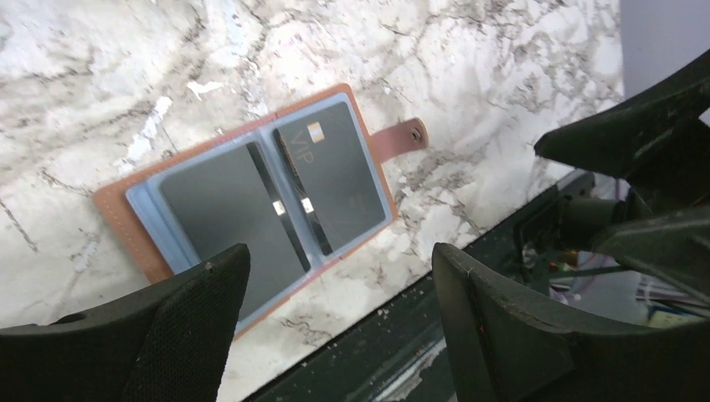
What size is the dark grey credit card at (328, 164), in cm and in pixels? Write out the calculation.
Physical size ≈ 8.5 cm
Edges: (309, 115), (358, 236)
Size in pixels = √((358 − 309)² + (236 − 115)²) = 131 px
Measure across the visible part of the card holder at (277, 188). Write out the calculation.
Physical size ≈ 9.9 cm
Edges: (242, 127), (311, 279)
Size in pixels = √((311 − 242)² + (279 − 127)²) = 167 px
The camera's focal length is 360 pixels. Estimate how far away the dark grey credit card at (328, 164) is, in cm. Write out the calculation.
Depth = focal length × physical size / size in pixels = 360 × 8.5 / 131 = 23.4 cm
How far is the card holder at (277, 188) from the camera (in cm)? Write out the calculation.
Depth = focal length × physical size / size in pixels = 360 × 9.9 / 167 = 21.3 cm
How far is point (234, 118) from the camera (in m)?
0.20
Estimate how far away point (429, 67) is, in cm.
29.1
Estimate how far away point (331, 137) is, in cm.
22.7
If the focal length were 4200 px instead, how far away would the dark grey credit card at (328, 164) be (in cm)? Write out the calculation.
Depth = focal length × physical size / size in pixels = 4200 × 8.5 / 131 = 272.5 cm
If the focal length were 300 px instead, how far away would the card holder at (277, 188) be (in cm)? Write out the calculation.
Depth = focal length × physical size / size in pixels = 300 × 9.9 / 167 = 17.8 cm
